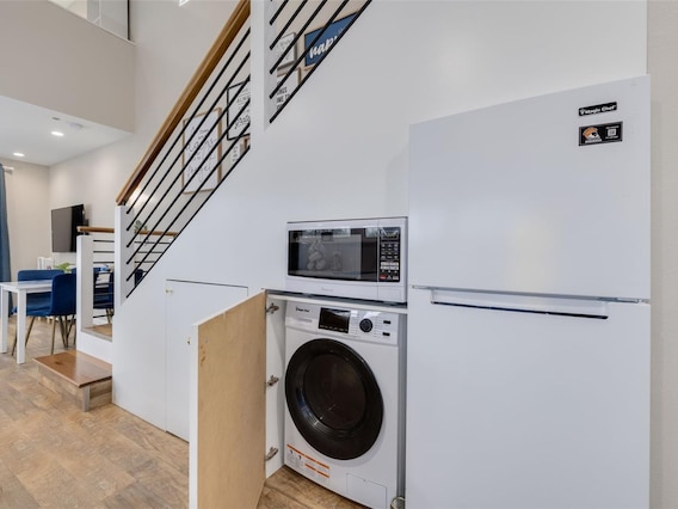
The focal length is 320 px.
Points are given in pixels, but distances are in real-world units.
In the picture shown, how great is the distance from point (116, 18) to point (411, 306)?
5.92 m

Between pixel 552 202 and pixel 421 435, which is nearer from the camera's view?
pixel 552 202

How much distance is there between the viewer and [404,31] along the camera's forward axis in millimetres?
1265

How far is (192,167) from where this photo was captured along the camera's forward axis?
12.4 feet

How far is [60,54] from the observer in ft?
12.3

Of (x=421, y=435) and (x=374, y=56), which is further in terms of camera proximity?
(x=374, y=56)

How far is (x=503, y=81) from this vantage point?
109 centimetres

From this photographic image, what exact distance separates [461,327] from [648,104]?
0.76 m

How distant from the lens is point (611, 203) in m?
0.81

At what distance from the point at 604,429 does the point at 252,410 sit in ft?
4.06

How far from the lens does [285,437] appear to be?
5.33 feet

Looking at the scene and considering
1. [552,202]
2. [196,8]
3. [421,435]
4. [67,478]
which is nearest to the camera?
[552,202]

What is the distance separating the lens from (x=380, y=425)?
1292 mm

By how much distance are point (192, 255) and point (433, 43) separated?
65.6 inches

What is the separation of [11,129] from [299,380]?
5.43 m

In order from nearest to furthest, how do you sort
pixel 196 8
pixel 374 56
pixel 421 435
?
pixel 421 435 < pixel 374 56 < pixel 196 8

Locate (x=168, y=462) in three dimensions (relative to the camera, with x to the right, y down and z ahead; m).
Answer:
(-0.93, 1.15, 1.76)

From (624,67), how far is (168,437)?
276 centimetres

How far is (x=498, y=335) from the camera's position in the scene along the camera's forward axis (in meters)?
0.96

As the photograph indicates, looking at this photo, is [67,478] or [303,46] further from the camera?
[303,46]

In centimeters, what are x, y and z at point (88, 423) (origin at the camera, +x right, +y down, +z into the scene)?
(-166, 112, 213)

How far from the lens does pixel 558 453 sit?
880mm

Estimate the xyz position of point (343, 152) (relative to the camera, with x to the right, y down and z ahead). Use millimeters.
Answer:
(21, -454, 1405)
